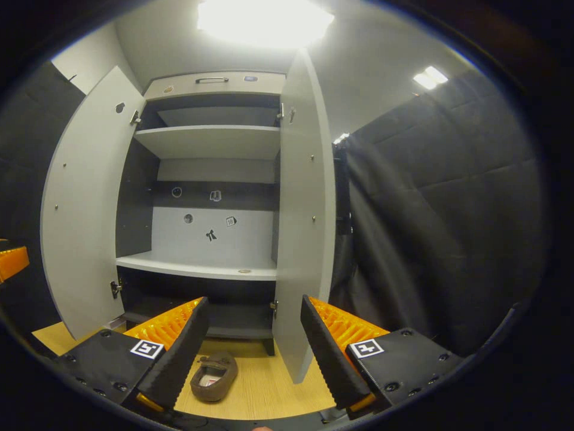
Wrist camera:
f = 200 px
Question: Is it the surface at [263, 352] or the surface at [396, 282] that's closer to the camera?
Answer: the surface at [263, 352]

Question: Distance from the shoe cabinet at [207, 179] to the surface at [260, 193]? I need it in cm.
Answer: 24.2 centimetres

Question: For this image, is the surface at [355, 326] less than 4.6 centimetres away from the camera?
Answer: nope

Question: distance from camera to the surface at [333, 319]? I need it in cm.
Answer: 10.6 centimetres

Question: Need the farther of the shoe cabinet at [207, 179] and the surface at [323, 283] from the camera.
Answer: the shoe cabinet at [207, 179]

